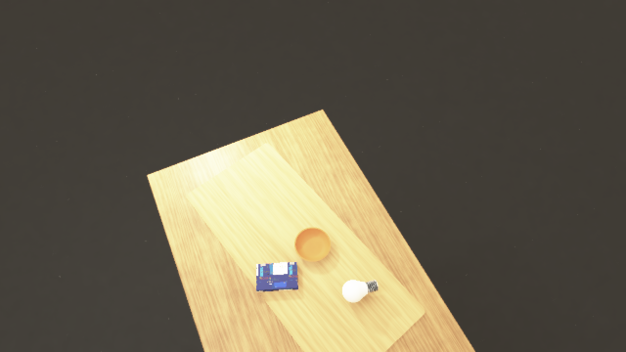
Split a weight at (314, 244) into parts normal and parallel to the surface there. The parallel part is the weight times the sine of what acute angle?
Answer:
Approx. 0°
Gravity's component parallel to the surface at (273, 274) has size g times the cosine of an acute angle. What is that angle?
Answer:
Approx. 90°
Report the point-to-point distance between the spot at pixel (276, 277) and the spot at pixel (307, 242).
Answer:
Approx. 12cm
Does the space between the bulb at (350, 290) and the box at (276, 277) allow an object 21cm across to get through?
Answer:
Nope
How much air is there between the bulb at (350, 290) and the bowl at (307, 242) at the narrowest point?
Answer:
Approx. 8cm
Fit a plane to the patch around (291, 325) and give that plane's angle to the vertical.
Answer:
Approx. 89°
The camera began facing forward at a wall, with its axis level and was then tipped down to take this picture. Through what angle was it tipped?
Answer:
Approx. 60°
